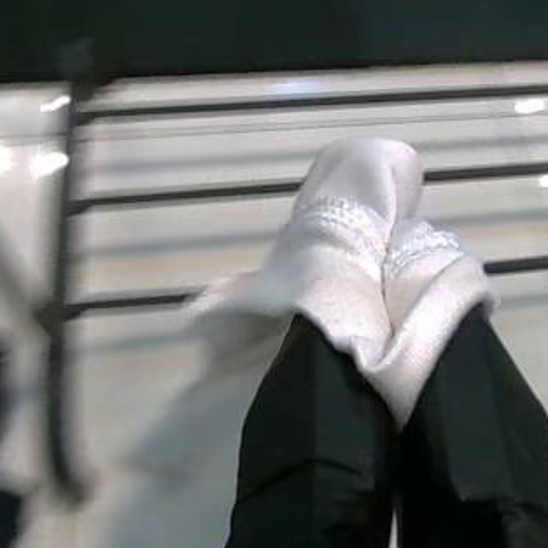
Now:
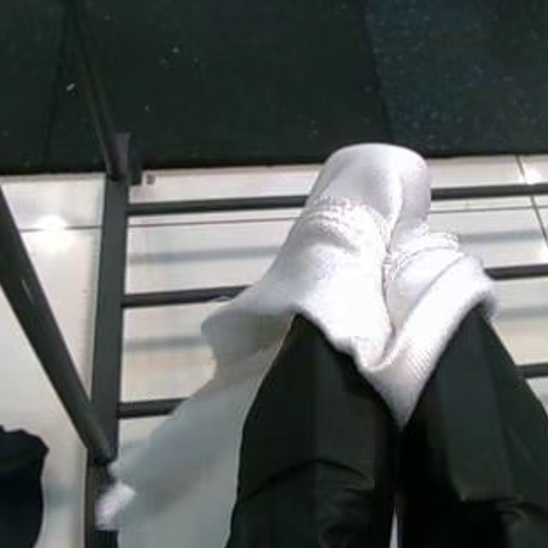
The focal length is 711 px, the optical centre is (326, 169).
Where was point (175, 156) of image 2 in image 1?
[139, 64]
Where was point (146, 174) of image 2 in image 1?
[106, 82]
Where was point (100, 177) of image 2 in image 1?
[61, 88]
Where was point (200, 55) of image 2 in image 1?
out of view
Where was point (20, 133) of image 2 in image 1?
out of view
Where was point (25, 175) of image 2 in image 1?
out of view
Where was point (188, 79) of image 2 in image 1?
out of view
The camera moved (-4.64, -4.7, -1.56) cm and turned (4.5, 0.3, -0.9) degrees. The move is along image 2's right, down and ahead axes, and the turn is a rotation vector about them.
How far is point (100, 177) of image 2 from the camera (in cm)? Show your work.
Same point in image 1: (61, 88)
Lens distortion: small
With the camera's turn undone = (61, 88) rotated by (-4.5, -0.3, 0.9) degrees = (59, 140)
Parallax in x = 59 - 100 = -41 px
Pixels from centre = 59 - 326 = -267 px
Depth = (focal length × move right - pixels from centre × move ahead) / parallax = (711 × (-4.64) - (-267) × (-1.56)) / (-41) = (-3299.04 - 416.52) / (-41) = -3715.56 / (-41) = 90.6 cm
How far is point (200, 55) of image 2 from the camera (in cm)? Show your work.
Same point in image 1: out of view, so can't triangulate
Depth ≈ 102.0 cm
